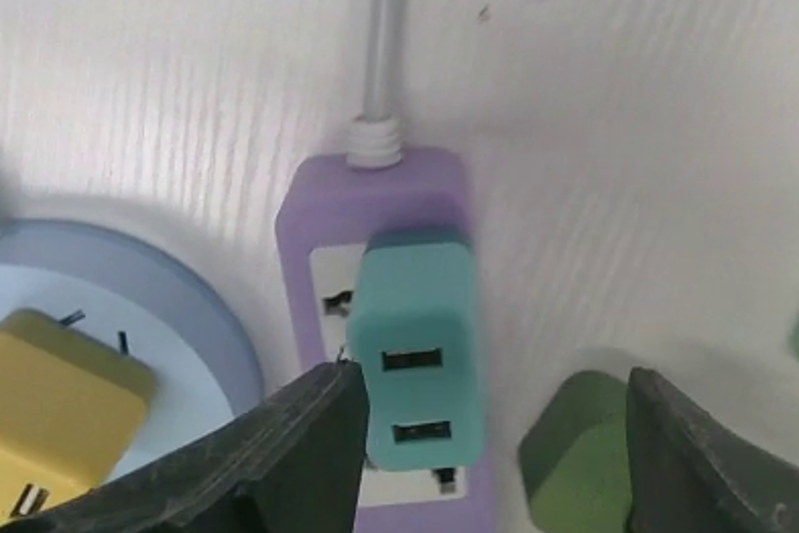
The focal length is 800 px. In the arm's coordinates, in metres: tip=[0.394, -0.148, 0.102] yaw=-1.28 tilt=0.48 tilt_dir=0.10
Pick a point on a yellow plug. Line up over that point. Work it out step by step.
Yellow plug: at (41, 409)
Spot straight below the gripper: (488, 333)
Error right in the image ≈ -0.100 m
Error up in the image ≈ -0.021 m
Image right, in the arm's axes = (cos(yaw), sin(yaw)) = (cos(-1.28), sin(-1.28)) = (0.287, -0.958)
Image up, in the arm's axes = (-sin(yaw), cos(yaw)) = (0.958, 0.287)
Move = error right × image right + error up × image up = -0.100 × (0.287, -0.958) + (-0.021) × (0.958, 0.287) = (-0.049, 0.090) m
New position = tip + move = (0.394, -0.148) + (-0.049, 0.090) = (0.345, -0.058) m
Distance to move = √((-0.049)² + 0.090²) = 0.102 m
Lined up before moving (within 0.02 m)? 0.102 ≥ 0.02, so no
